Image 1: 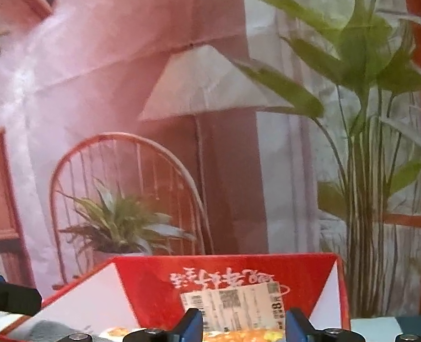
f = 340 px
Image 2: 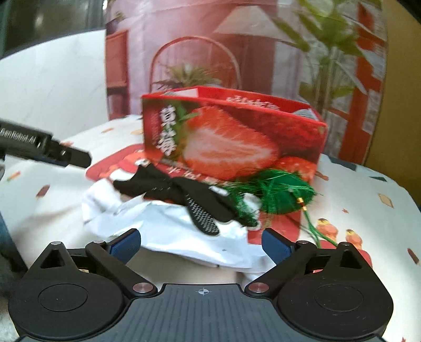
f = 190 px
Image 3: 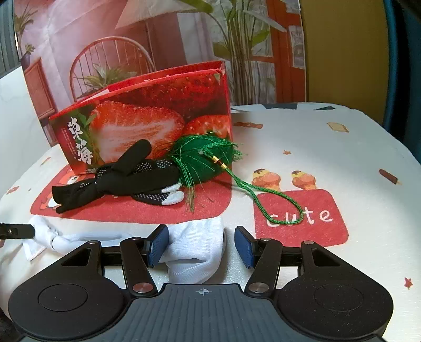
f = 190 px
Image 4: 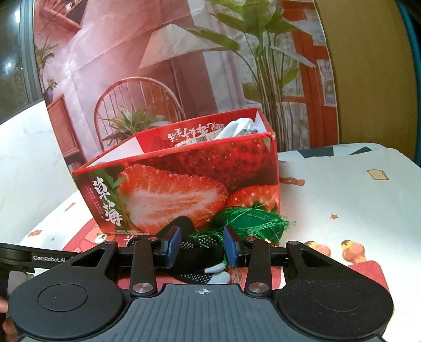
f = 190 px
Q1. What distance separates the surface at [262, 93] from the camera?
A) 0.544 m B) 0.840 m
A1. A)

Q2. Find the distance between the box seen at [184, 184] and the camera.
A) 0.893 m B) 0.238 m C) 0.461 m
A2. B)

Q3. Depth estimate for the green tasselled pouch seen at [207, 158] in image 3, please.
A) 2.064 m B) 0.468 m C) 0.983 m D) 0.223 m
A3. D)

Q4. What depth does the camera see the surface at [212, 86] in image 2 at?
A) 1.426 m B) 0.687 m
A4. B)

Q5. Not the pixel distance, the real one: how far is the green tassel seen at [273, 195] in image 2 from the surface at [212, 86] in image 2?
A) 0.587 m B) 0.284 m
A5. A)

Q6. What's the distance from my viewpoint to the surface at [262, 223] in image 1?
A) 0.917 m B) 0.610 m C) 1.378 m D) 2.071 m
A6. B)

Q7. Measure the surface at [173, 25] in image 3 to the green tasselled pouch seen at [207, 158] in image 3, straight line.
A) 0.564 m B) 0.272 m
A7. A)

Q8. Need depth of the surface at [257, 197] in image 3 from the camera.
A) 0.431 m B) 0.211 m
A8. B)

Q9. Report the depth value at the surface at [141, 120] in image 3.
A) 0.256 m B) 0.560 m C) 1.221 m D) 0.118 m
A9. A)

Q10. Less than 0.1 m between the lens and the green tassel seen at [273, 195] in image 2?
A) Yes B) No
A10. B)

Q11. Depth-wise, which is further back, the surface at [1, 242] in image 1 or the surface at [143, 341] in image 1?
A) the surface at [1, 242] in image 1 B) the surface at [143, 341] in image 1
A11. A)

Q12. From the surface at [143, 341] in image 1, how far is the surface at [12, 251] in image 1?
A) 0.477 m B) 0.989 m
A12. B)

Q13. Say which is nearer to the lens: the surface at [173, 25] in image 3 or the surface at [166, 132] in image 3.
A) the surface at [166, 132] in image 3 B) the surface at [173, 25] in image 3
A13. A)

